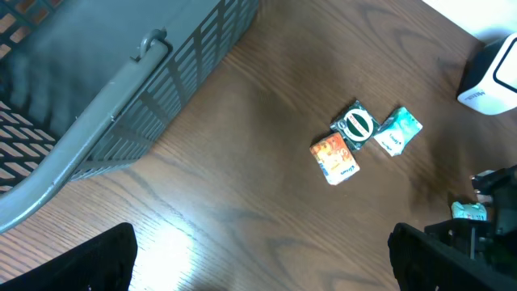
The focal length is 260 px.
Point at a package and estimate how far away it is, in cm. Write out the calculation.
Pixel: (331, 153)
Endpoints: (323, 140), (346, 179)
Apparent span = sqrt((346 - 323)^2 + (179 - 140)^2) = 45 px
Real span ≈ 7.5 cm
Distance from the camera = focal length * real span / apparent span = 260 * 7.5 / 45 = 43.3 cm
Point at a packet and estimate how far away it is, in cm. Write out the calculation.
Pixel: (401, 128)
Endpoints: (383, 148), (411, 115)
Apparent span = sqrt((411 - 383)^2 + (148 - 115)^2) = 43 px
Real span ≈ 7.6 cm
Distance from the camera = focal length * real span / apparent span = 260 * 7.6 / 43 = 46.0 cm
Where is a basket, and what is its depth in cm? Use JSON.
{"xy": [115, 120], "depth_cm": 18.2}
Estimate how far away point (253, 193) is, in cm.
43.4
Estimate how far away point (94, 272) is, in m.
0.076
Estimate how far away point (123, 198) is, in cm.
40.2
